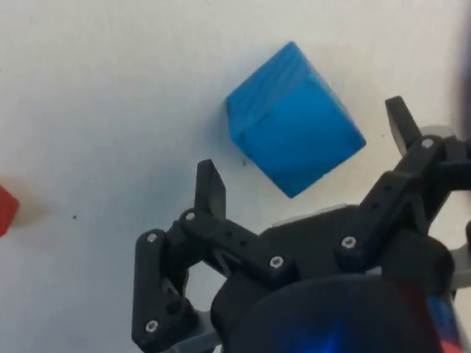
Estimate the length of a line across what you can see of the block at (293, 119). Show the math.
True size ≈ 4.8 cm
Edge pixels: (247, 156), (331, 90)
Size in the image = sqrt((331 - 247)^2 + (156 - 90)^2) = 107 px
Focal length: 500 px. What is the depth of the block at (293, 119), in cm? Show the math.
Distance = focal length * true size / size in the image = 500 * 4.8 / 107 = 22.4 cm
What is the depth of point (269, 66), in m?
0.26
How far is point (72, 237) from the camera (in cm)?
33.7
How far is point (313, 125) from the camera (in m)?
0.23
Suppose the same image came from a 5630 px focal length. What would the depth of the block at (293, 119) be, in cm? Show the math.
Distance = focal length * true size / size in the image = 5630 * 4.8 / 107 = 252.6 cm
